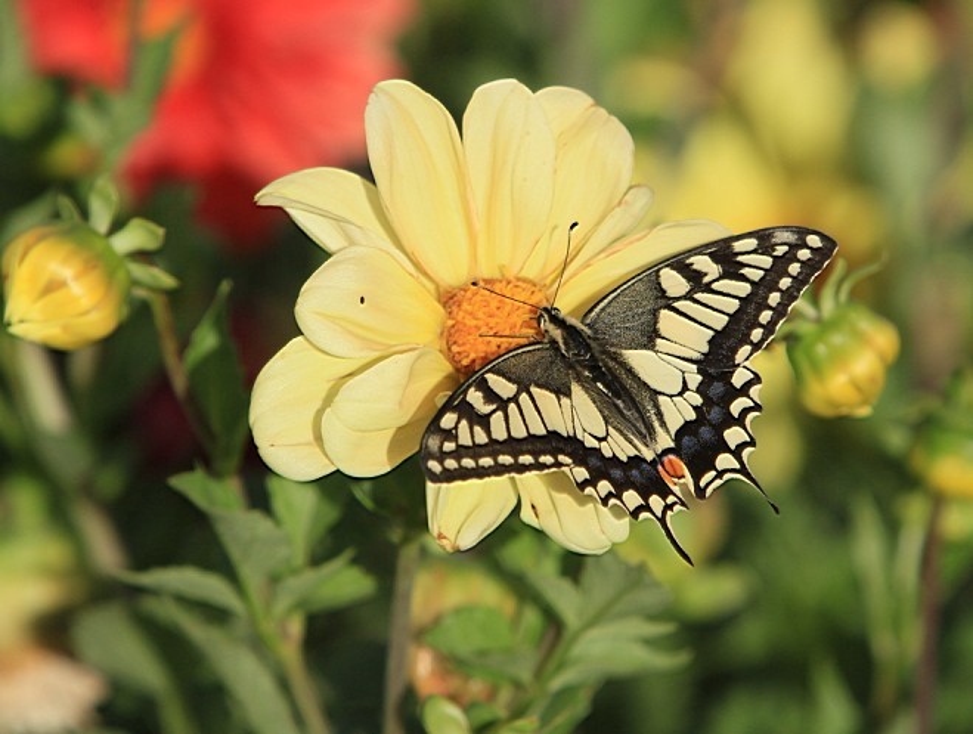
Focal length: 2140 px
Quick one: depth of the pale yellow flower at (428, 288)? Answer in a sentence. From the lens, the pale yellow flower at (428, 288) is about 34.6 cm away.
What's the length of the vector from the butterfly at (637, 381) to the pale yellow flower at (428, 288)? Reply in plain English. Straight-line distance, the butterfly at (637, 381) to the pale yellow flower at (428, 288): 3.7 cm.
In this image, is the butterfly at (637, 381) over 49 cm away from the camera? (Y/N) N
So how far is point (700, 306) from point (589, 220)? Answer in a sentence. Taking depth into account, point (700, 306) and point (589, 220) are 2.3 cm apart.
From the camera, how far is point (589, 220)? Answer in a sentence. Point (589, 220) has a depth from the camera of 34.6 cm.
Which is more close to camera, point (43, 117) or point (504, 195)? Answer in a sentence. Between point (43, 117) and point (504, 195), the lens is nearest to point (504, 195).
